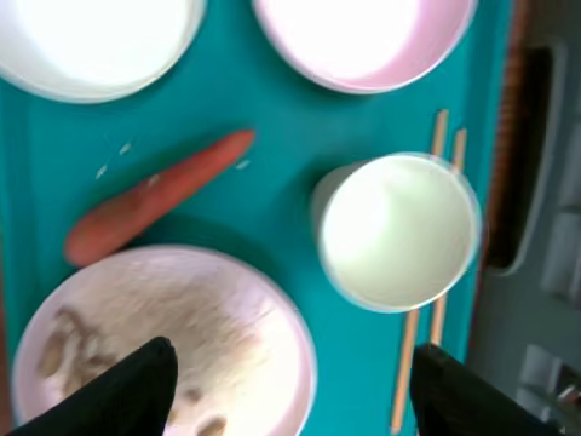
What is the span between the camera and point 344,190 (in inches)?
6.93

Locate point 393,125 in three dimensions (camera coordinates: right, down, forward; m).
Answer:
(0.068, -0.061, 0.258)

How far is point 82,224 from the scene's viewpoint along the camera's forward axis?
0.222 metres

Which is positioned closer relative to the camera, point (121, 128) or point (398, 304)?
point (398, 304)

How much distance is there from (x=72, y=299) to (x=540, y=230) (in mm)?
297

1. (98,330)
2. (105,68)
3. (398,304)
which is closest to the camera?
(398,304)

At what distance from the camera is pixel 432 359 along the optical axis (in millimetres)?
83

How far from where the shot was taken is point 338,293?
27.6 centimetres

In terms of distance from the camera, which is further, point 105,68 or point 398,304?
point 105,68

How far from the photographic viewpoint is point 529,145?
0.263 m

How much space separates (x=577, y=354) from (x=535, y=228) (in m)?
0.077

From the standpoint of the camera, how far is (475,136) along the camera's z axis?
26.1cm

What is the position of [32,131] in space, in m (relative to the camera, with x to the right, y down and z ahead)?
(-0.152, -0.051, 0.232)

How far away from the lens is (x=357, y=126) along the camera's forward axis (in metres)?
0.255

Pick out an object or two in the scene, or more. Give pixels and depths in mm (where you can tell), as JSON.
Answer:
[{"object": "teal tray", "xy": [16, 158], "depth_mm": 233}, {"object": "chopsticks", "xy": [408, 345]}, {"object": "food scraps", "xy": [65, 351], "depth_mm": 250}, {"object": "white bowl", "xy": [76, 44], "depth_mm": 223}, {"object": "white plate", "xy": [234, 339], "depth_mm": 259}]

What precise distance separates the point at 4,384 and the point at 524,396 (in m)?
0.344

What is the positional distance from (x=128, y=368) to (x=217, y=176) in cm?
18.4

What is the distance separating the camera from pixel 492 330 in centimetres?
28.2
